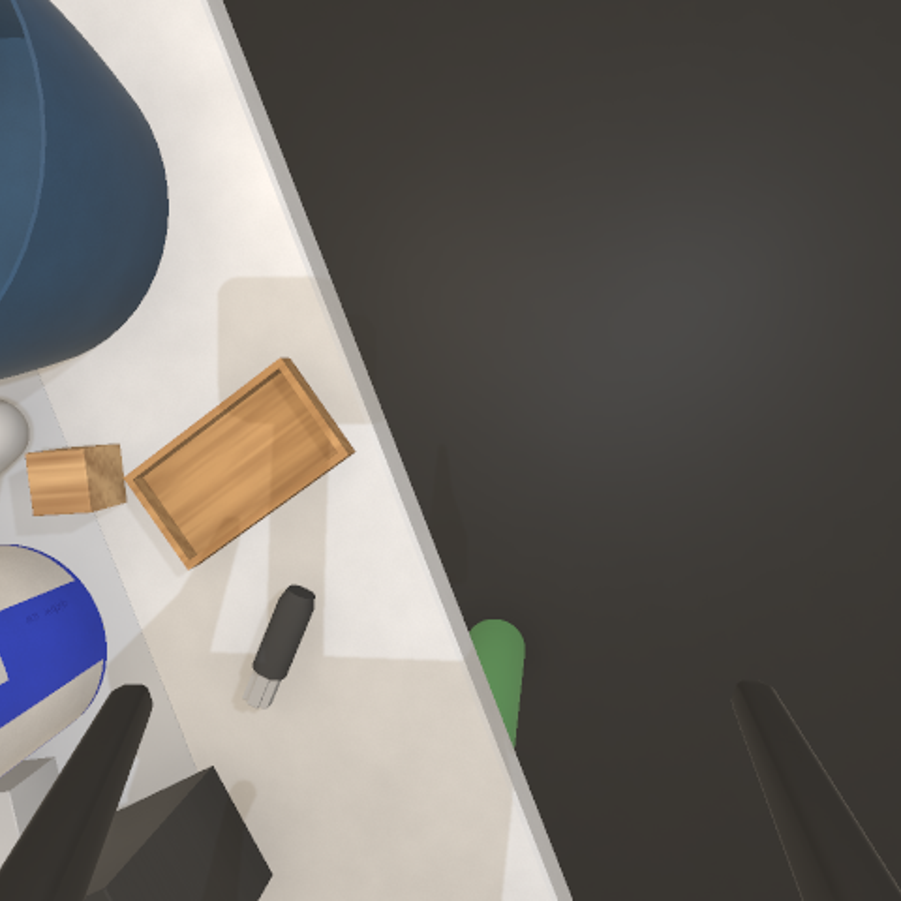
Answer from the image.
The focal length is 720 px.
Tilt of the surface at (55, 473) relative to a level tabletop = 0°
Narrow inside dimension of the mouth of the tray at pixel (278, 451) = 4.2 centimetres
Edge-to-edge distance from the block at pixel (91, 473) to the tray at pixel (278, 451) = 0.6 centimetres
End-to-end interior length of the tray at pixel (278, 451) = 8.1 centimetres
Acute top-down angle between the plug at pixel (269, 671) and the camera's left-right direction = 67°
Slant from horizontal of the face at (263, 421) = 0°
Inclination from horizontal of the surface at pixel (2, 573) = 89°
